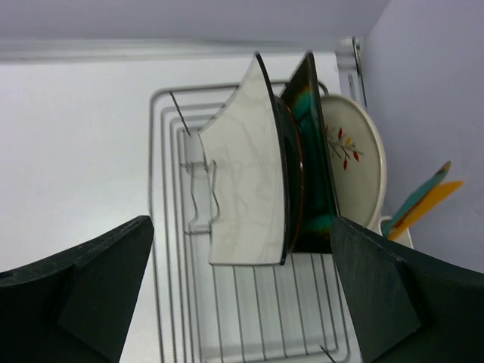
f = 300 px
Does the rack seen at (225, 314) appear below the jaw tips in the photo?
yes
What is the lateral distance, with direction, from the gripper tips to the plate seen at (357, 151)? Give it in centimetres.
13.4 centimetres right
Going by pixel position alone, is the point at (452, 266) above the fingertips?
no
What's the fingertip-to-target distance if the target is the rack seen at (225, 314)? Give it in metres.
about 0.343 metres
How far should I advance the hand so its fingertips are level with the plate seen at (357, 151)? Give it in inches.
about 6.6 inches
